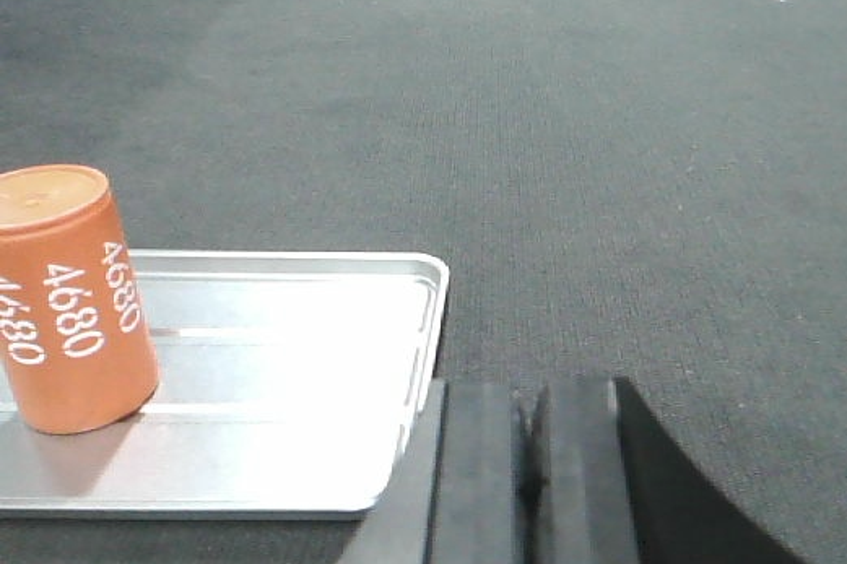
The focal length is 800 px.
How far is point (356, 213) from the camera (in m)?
0.425
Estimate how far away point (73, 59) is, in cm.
61.7
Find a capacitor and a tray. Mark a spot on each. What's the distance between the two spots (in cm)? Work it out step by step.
Capacitor: pixel (70, 299), depth ≈ 26.2 cm
Tray: pixel (278, 407), depth ≈ 29.4 cm
Gap in the image plane ≈ 7.1 cm
Depth gap = 29.4 - 26.2 = 3.2 cm
Total distance = sqrt(gap in the image plane^2 + depth gap^2) = sqrt(7.1^2 + 3.2^2) = 7.8 cm
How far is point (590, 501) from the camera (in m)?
0.086
